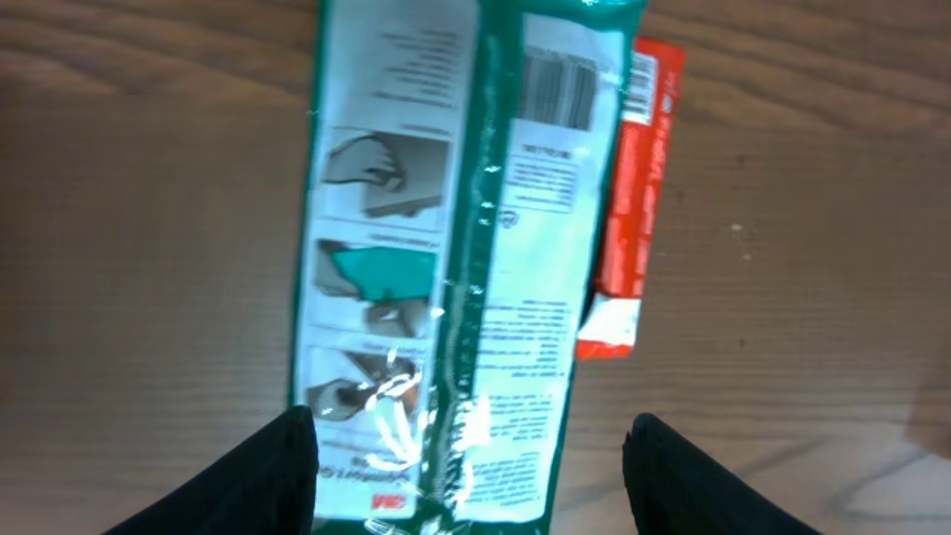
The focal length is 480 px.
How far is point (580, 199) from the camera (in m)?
0.223
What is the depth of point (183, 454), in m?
0.223
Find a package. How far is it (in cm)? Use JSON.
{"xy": [470, 88], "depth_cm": 20.2}
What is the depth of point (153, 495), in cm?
22.3
